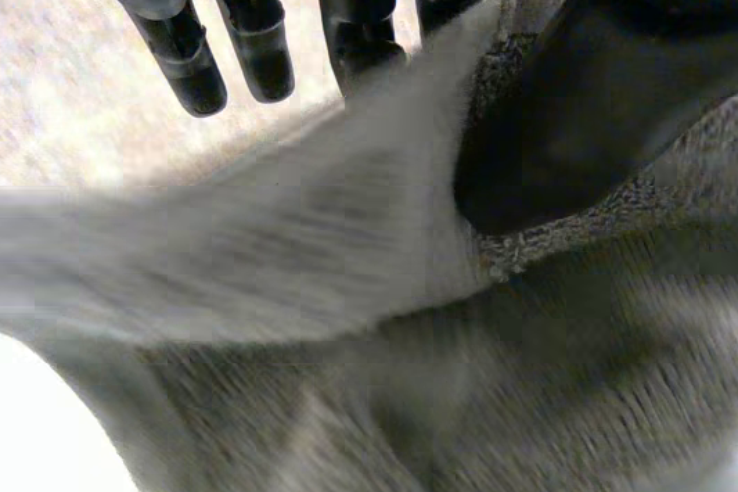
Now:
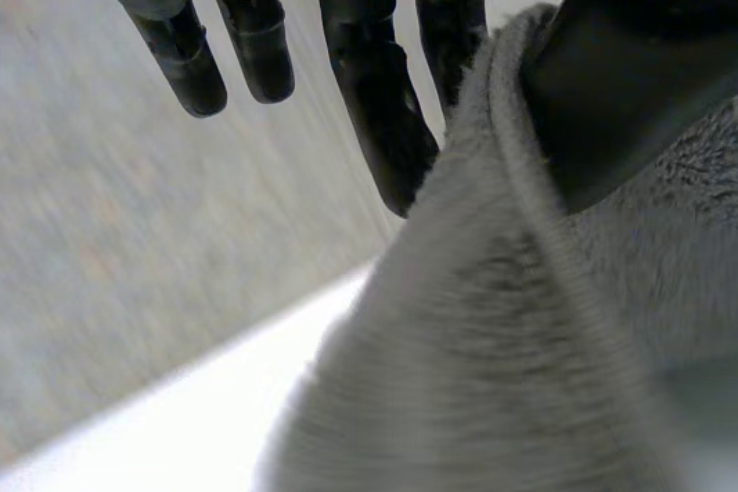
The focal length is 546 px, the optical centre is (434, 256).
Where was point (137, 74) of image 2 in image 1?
out of view
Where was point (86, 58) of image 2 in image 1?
out of view
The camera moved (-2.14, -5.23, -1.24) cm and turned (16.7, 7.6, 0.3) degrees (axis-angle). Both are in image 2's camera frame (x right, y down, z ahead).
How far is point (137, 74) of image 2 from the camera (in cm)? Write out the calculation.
In image 1: out of view, so can't triangulate
Depth by eye ≈ 57.1 cm
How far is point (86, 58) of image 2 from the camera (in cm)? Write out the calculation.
In image 1: out of view, so can't triangulate
Depth by eye ≈ 55.1 cm
